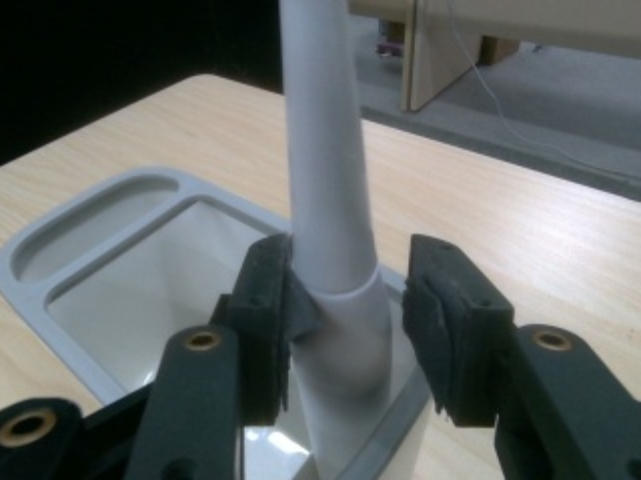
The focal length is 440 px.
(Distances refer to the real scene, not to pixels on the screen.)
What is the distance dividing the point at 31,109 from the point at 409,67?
52.06 inches

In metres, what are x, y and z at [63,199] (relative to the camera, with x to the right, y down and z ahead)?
(-0.218, -0.035, 0.361)

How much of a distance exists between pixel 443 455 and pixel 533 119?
1828mm

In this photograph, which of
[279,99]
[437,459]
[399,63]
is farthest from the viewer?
[399,63]

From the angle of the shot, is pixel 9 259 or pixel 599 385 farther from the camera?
pixel 9 259

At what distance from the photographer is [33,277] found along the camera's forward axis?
0.147 m

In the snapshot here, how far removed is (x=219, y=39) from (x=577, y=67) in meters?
1.783

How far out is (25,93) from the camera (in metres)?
0.738

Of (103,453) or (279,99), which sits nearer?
(103,453)

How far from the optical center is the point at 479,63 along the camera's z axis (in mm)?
2138

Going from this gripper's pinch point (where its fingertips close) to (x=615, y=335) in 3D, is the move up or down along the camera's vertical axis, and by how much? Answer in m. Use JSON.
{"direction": "down", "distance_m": 0.044}

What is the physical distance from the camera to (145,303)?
191mm

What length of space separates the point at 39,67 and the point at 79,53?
3.39 inches

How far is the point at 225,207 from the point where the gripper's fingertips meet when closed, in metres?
0.071

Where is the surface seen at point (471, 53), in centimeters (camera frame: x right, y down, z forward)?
(68.1, -84.4, 197.1)

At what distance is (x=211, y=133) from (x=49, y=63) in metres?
0.545

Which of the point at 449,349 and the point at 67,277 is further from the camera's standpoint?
the point at 67,277

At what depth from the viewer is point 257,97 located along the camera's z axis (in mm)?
482

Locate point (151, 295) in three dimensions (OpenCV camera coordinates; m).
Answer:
(-0.076, 0.025, 0.193)

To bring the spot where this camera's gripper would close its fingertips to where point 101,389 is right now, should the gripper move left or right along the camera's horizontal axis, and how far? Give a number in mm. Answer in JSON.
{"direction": "left", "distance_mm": 61}

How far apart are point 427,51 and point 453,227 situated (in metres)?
1.550

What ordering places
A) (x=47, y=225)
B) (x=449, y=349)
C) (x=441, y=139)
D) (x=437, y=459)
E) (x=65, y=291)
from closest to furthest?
(x=449, y=349) < (x=65, y=291) < (x=47, y=225) < (x=437, y=459) < (x=441, y=139)

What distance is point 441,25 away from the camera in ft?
5.256

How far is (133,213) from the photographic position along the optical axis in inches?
7.20

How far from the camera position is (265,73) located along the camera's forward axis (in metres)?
1.292

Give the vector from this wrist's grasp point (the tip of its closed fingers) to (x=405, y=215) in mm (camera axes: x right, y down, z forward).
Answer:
(57, -27, 213)

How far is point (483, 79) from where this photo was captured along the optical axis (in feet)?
6.575
